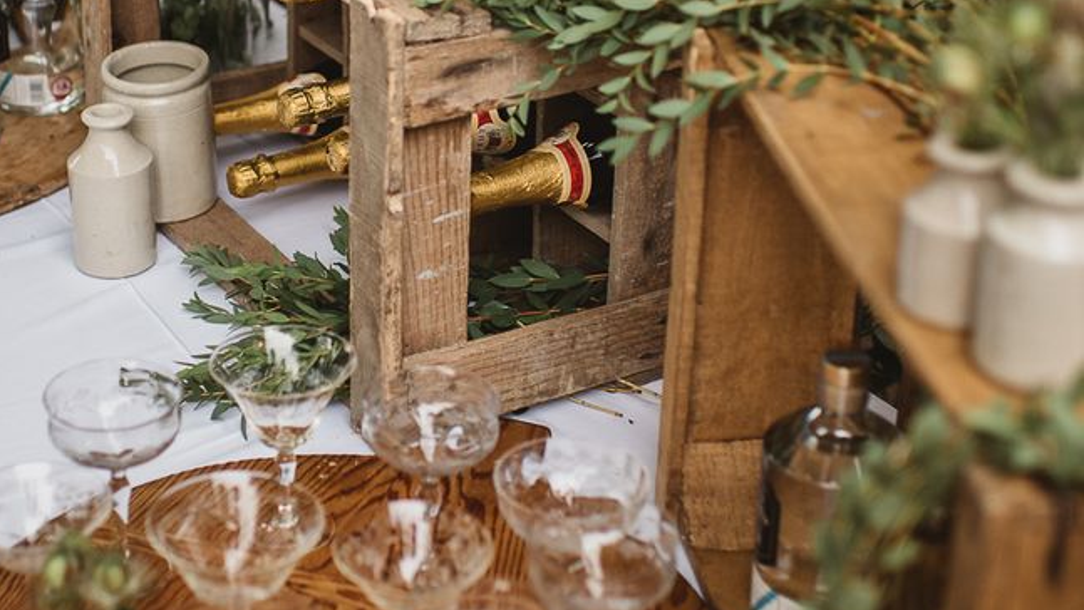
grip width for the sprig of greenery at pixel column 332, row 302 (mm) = 99
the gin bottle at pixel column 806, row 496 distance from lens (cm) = 153
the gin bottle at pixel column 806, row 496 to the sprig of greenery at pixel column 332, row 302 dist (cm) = 51
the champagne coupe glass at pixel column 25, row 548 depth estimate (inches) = 60
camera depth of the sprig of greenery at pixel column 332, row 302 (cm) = 191
